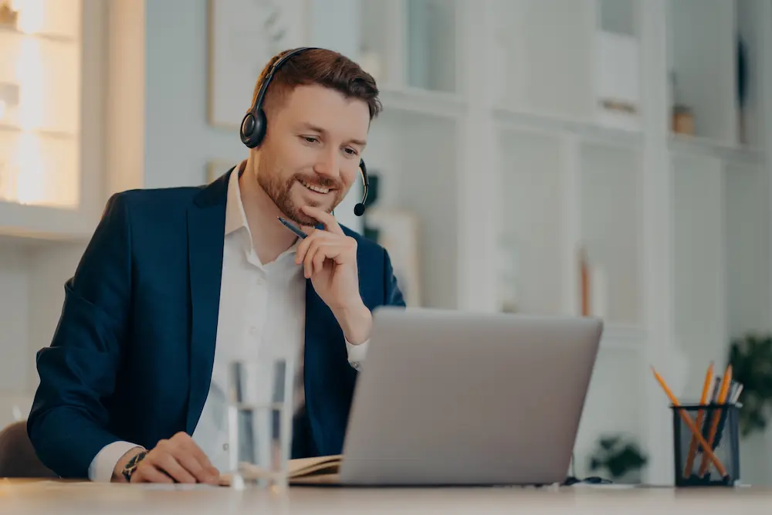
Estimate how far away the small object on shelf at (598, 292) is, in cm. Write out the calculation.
Edges: (598, 264), (599, 318)
Physical size across the line of sight: about 20.9 cm
Size in pixels = sqrt((599 - 598)^2 + (318 - 264)^2) = 54 px
Focal length: about 1860 px
Depth = focal length * physical size / size in pixels = 1860 * 20.9 / 54 = 719.9 cm
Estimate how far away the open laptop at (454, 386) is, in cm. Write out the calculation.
Edges: (354, 395), (586, 395)
Physical size across the line of sight: about 23.1 cm
Size in pixels = 586 - 354 = 232 px
Depth = focal length * physical size / size in pixels = 1860 * 23.1 / 232 = 185.2 cm
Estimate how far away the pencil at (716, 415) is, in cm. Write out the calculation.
Edges: (728, 364), (722, 476)
Physical size across the line of sight: about 14.5 cm
Size in pixels = sqrt((728 - 722)^2 + (476 - 364)^2) = 112 px
Depth = focal length * physical size / size in pixels = 1860 * 14.5 / 112 = 240.8 cm
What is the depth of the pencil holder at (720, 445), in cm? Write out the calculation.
Edges: (709, 404), (709, 486)
Physical size across the line of sight: about 10.5 cm
Size in pixels = 486 - 404 = 82 px
Depth = focal length * physical size / size in pixels = 1860 * 10.5 / 82 = 238.2 cm
